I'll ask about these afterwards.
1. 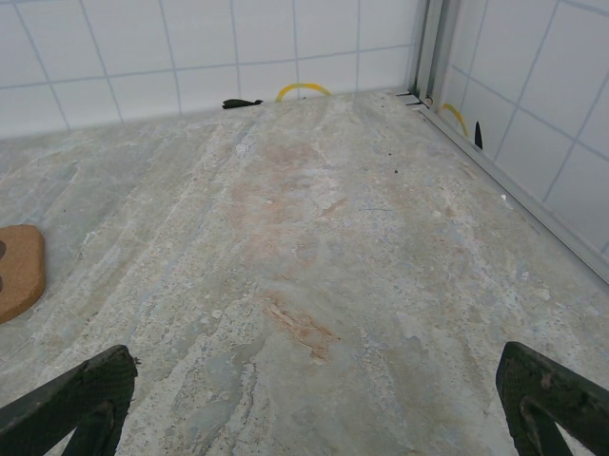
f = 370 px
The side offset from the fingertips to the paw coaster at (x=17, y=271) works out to one hundred ninety-two millimetres to the left.
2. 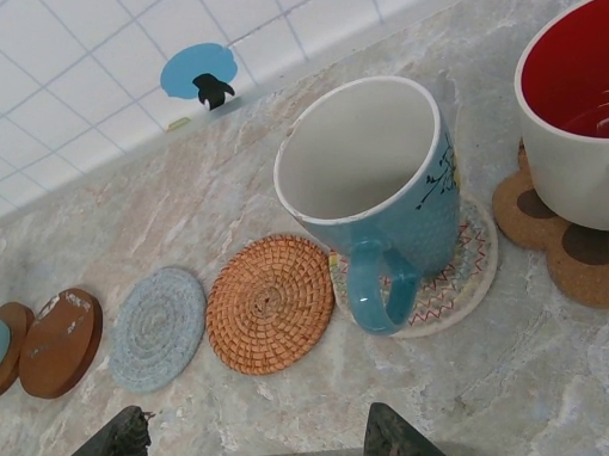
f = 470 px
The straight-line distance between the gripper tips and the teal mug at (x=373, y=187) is two hundred eleven millimetres.
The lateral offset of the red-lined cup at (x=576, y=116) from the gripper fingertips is one hundred seventy-nine millimetres to the right.
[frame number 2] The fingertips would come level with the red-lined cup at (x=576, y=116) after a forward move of one hundred ninety-eight millimetres.
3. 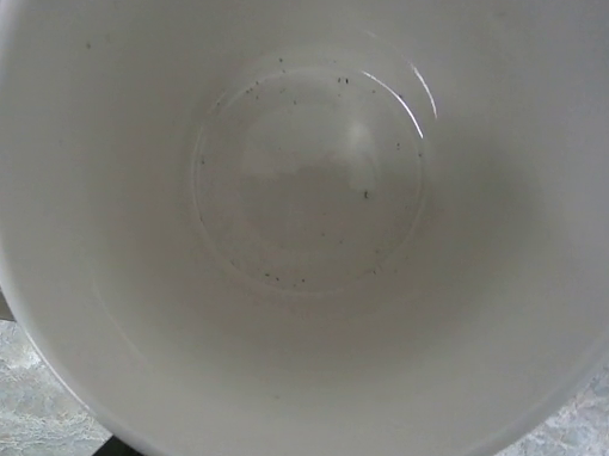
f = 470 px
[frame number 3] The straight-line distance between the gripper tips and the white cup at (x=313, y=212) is sixty-three millimetres.
